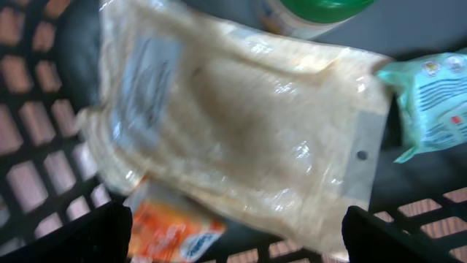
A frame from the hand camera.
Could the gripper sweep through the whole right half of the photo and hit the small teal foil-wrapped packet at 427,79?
yes
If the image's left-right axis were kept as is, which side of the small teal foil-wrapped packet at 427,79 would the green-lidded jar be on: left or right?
left
